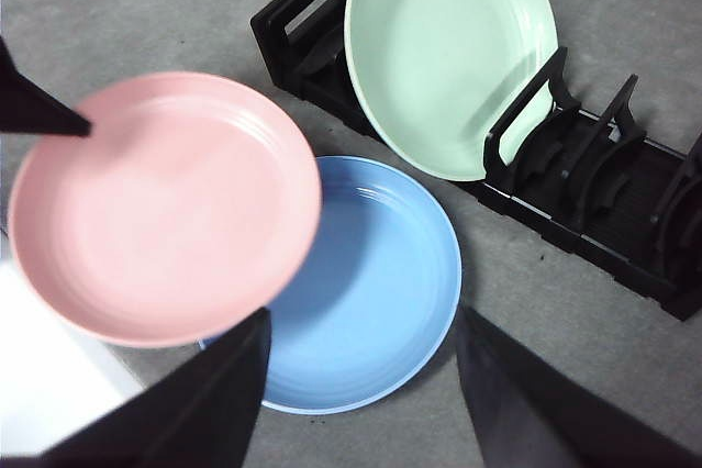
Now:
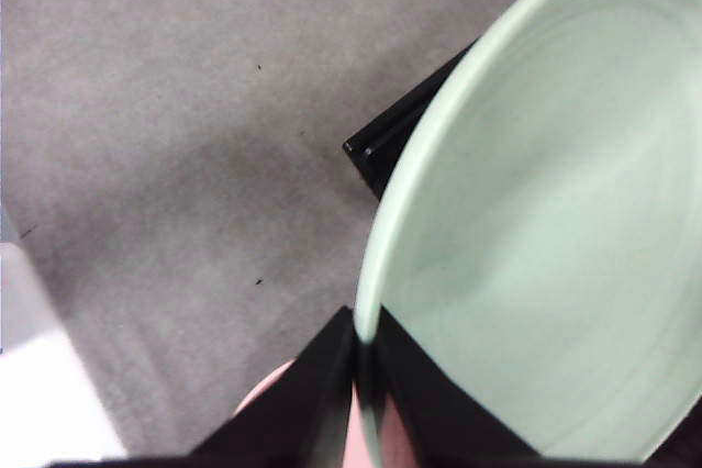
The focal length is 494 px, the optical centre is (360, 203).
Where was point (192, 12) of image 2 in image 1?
[126, 23]
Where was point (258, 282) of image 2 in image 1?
hidden
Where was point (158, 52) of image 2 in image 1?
[101, 50]
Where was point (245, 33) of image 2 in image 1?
[170, 25]
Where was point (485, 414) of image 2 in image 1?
on the gripper
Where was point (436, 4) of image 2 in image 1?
out of view
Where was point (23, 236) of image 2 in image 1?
out of view
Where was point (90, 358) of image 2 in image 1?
hidden
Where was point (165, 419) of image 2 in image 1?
hidden
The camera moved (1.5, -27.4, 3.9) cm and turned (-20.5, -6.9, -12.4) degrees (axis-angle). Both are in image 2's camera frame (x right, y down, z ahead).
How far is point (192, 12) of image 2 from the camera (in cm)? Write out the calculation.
Same point in image 1: (126, 23)
Lens distortion: small
Without the rotation = (126, 23) rotated by (20.5, 6.9, 12.4) degrees = (221, -256)
Parallax in y = -256 − 12 = -268 px
Pixels from centre = -256 − 203 = -459 px
Depth = (focal length × move down − pixels from centre × move ahead) ÷ parallax = (494 × (-27.4) − (-459) × 3.9) ÷ (-268) = (-13535.6 − (-1790.1)) ÷ (-268) = -11745.5 ÷ (-268) = 43.8 cm
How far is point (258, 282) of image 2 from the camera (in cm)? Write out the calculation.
Same point in image 1: hidden, so can't triangulate
Depth ≈ 38.3 cm
